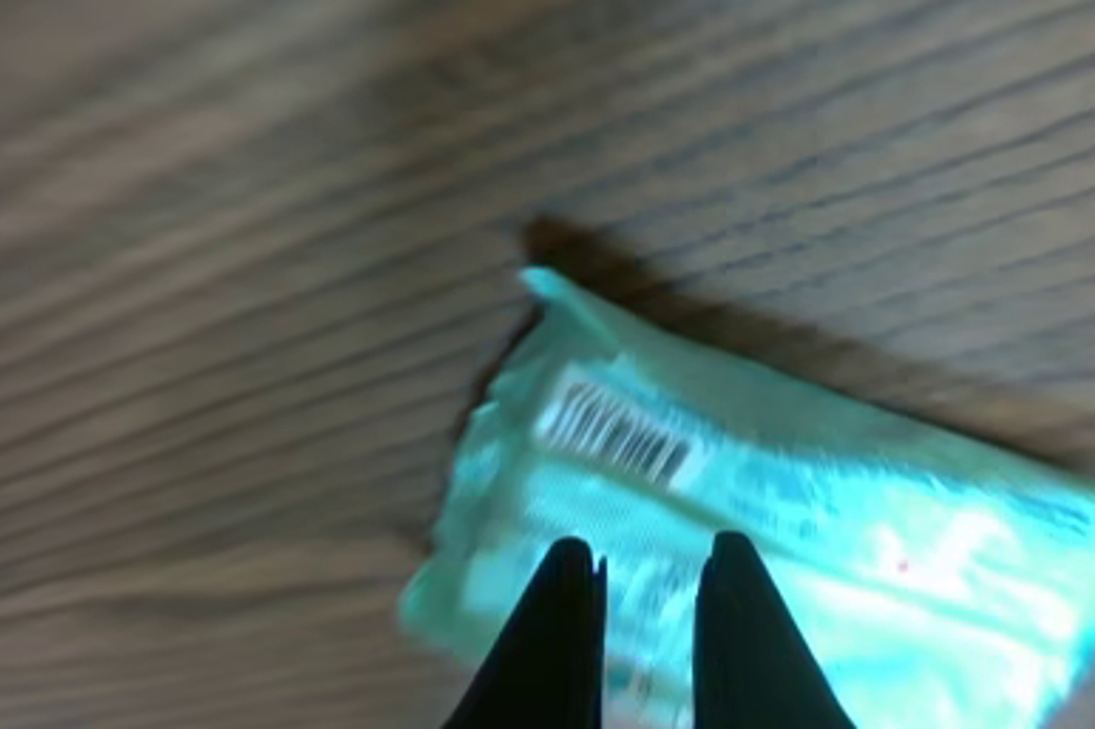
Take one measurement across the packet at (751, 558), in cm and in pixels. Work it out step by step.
Real size ~ 12.6 cm
Endpoints: (461, 447), (1072, 681)
Size in pixels = sqrt((1072 - 461)**2 + (681 - 447)**2) = 654 px
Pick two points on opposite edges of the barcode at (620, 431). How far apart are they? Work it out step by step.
Real size ~ 2.5 cm
Endpoints: (551, 406), (689, 456)
Size in pixels = sqrt((689 - 551)**2 + (456 - 406)**2) = 147 px
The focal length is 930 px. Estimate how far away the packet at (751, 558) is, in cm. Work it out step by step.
Distance = focal length * real size / size in pixels = 930 * 12.6 / 654 = 17.9 cm
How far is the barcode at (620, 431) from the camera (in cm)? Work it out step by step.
Distance = focal length * real size / size in pixels = 930 * 2.5 / 147 = 15.8 cm
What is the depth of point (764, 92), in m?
0.159
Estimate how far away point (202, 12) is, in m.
0.153
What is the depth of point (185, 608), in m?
0.197
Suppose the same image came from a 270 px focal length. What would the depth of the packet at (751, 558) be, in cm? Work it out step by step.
Distance = focal length * real size / size in pixels = 270 * 12.6 / 654 = 5.2 cm
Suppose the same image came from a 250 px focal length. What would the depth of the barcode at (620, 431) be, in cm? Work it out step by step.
Distance = focal length * real size / size in pixels = 250 * 2.5 / 147 = 4.3 cm
